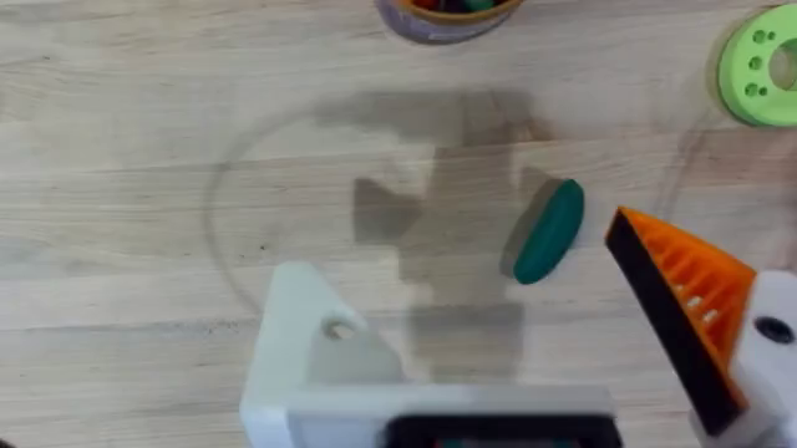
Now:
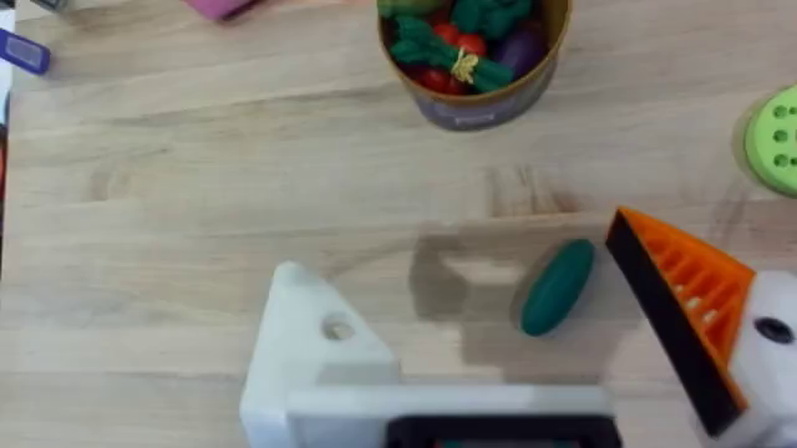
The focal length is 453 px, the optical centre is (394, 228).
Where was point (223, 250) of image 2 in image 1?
[151, 187]
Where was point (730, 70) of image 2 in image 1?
out of view
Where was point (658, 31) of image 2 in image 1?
out of view
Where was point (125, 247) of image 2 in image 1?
[18, 185]
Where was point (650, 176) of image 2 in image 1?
[625, 102]
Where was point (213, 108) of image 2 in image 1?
[108, 1]
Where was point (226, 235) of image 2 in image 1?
[151, 169]
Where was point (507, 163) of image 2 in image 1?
[479, 84]
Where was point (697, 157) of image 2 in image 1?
[672, 82]
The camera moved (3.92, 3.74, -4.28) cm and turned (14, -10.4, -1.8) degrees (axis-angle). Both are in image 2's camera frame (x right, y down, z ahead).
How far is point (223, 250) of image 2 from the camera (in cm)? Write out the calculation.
In image 1: (151, 187)
Lens distortion: small
Corrected for the turn = (151, 187) rotated by (-14, 10.4, 1.8) degrees = (247, 292)
Disparity in y = 292 - 250 = 42 px
Pixels from centre = 292 - 228 = 64 px
Depth = (focal length · move down - pixels from centre · move ahead) / disparity = (453 · 3.74 - 64 · (-4.28)) / 42 = (1694.22 - (-273.92)) / 42 = 1968.14 / 42 = 46.9 cm
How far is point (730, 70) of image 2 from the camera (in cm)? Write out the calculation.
In image 1: out of view, so can't triangulate
Depth ≈ 40.2 cm
